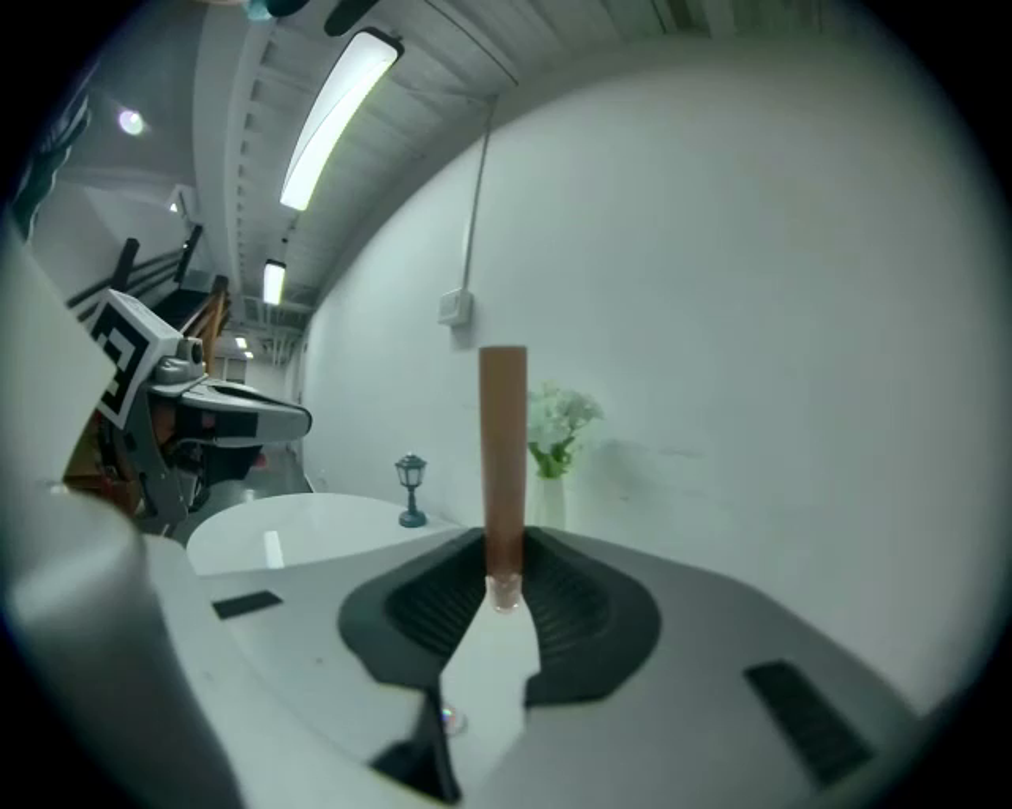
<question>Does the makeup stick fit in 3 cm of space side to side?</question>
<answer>yes</answer>
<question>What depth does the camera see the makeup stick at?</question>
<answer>8.7 cm from the camera.</answer>
